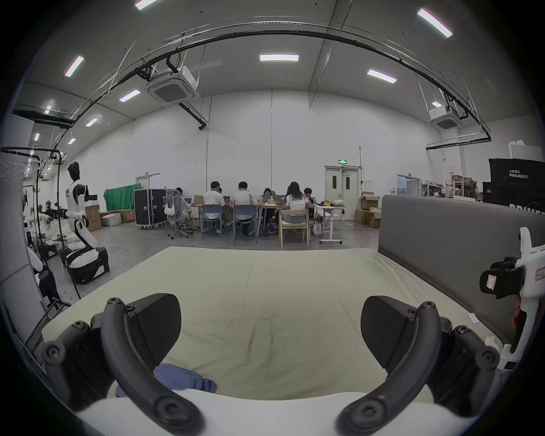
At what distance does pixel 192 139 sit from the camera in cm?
571.2

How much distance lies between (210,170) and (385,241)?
6.235 m

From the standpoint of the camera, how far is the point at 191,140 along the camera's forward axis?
5720mm

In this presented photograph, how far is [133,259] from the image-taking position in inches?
80.26

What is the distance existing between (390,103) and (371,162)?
346.5cm

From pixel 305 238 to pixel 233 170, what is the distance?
3.974 m

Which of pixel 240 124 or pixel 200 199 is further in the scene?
pixel 240 124

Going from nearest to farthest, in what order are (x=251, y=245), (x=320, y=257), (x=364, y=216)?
(x=320, y=257) < (x=251, y=245) < (x=364, y=216)

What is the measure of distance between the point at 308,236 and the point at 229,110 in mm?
5854

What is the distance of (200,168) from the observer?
5.903 m

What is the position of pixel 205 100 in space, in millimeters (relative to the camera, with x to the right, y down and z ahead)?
(-2931, -5174, 5433)

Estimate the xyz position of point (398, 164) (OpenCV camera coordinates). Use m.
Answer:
(5.908, -2.546, 5.821)

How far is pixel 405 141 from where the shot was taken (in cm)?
561.9

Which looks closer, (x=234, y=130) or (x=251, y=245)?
(x=251, y=245)

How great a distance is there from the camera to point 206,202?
3391mm

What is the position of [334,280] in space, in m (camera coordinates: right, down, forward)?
(0.357, 0.361, 0.852)

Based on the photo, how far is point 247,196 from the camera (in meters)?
3.235

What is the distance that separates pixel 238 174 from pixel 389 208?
5580mm

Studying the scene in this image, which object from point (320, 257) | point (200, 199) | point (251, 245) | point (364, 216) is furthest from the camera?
point (364, 216)

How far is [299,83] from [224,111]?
10.812ft

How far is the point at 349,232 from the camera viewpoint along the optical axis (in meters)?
4.173

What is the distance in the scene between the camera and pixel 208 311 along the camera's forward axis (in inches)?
23.33

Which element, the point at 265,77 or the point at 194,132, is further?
the point at 194,132
